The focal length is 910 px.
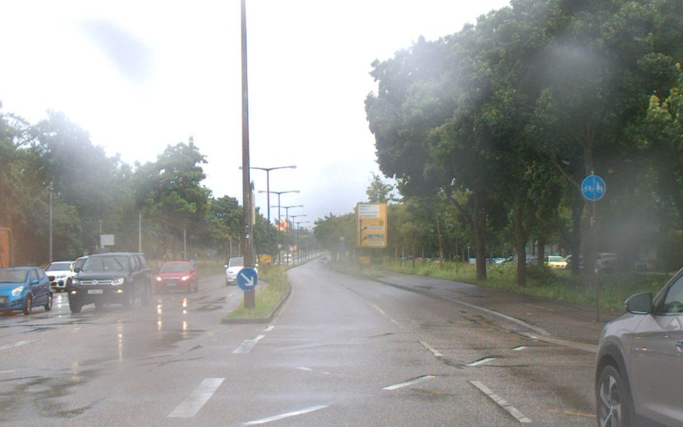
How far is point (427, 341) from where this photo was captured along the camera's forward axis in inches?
696

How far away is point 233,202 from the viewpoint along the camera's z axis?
23557mm

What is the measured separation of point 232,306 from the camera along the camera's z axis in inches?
921

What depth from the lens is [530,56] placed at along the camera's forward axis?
29.2 meters

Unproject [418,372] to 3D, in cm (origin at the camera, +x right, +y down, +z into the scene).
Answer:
(105, 205, 1222)

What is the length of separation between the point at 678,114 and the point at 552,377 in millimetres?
12493

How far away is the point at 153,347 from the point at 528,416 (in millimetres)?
15719

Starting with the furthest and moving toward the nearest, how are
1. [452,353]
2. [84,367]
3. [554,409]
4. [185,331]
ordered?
[185,331] > [452,353] > [84,367] > [554,409]

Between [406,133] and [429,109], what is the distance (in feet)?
4.77

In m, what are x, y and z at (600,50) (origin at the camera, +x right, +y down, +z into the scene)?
(7.77, -4.63, 27.32)

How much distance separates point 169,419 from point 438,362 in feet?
19.4

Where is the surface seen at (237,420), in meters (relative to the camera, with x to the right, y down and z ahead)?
(-0.97, 1.85, 8.43)

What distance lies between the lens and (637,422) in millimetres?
6741

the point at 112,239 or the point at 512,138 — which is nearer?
the point at 512,138

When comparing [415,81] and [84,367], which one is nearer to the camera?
[84,367]

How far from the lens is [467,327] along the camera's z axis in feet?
71.5

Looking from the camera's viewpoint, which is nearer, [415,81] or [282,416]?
[282,416]

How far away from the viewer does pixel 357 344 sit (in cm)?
1634

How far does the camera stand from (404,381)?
11.3 metres

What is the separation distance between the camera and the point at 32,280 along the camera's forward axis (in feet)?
94.4

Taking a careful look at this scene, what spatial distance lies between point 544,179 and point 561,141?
2079 mm

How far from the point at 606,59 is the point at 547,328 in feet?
33.0

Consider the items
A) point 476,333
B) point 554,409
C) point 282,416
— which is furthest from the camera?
point 476,333
